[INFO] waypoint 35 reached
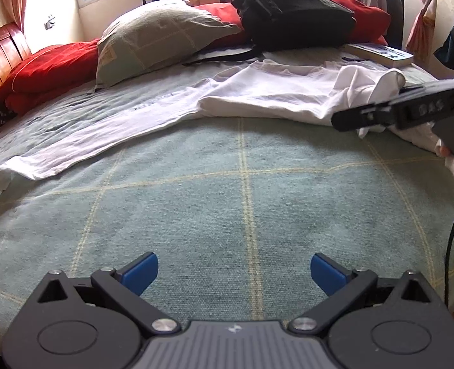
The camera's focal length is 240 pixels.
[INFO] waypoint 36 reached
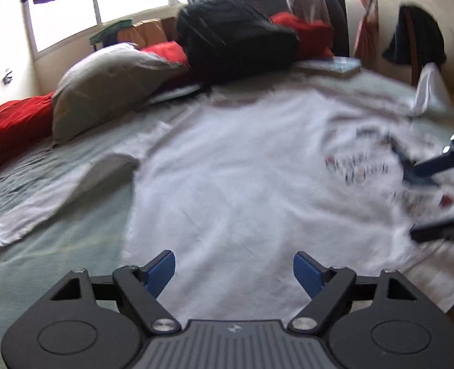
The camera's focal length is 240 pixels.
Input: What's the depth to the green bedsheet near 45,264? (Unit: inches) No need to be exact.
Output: 8 inches
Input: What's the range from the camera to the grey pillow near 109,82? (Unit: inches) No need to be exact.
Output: 23 inches
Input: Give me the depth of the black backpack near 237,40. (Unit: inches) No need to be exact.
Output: 22 inches
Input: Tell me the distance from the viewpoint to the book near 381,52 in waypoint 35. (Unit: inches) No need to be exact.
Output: 22 inches
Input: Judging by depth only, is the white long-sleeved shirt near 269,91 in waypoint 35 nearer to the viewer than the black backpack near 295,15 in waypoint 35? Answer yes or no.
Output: yes
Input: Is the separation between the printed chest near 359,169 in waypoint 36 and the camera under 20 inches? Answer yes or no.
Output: yes
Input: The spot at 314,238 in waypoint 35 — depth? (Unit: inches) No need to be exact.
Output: 7 inches
